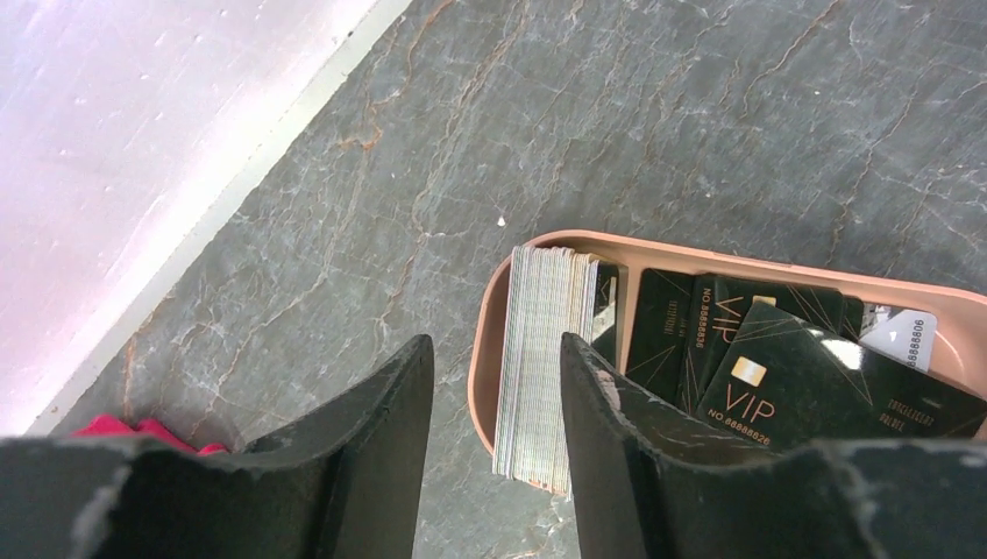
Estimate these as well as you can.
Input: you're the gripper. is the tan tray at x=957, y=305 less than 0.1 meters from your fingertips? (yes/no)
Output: No
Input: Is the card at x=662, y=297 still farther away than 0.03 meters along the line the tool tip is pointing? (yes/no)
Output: Yes
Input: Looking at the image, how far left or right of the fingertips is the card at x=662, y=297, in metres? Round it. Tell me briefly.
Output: About 0.07 meters right.
